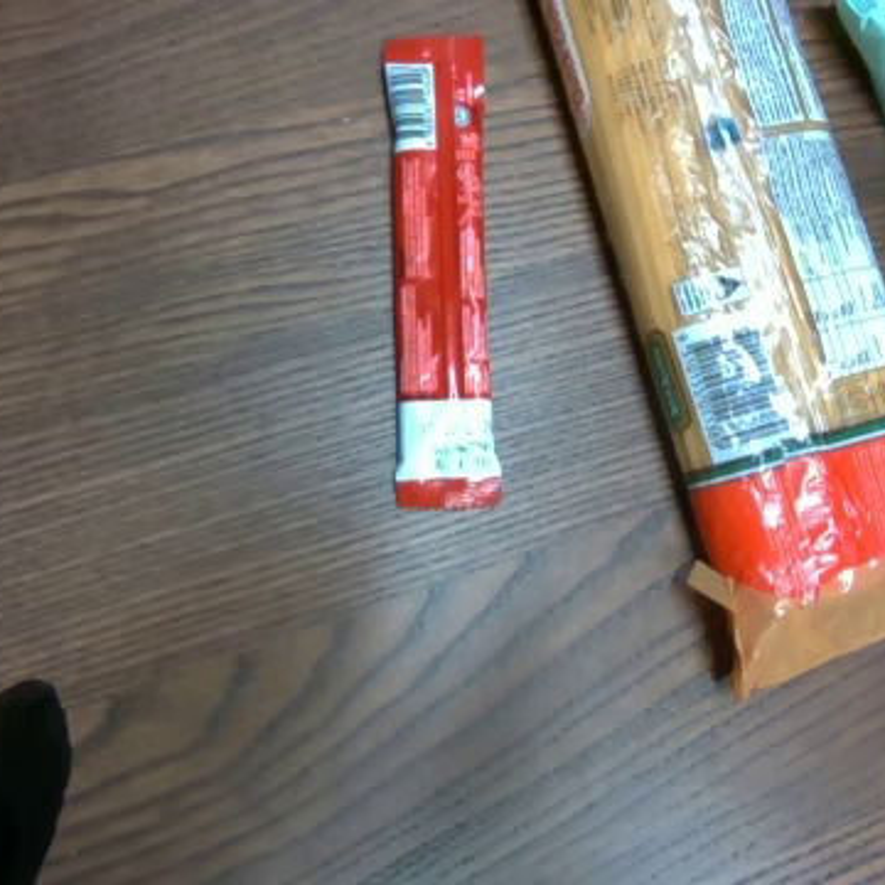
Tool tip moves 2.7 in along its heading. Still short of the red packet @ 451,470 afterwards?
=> yes
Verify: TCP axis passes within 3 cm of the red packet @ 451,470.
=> no
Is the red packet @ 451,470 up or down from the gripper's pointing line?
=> down
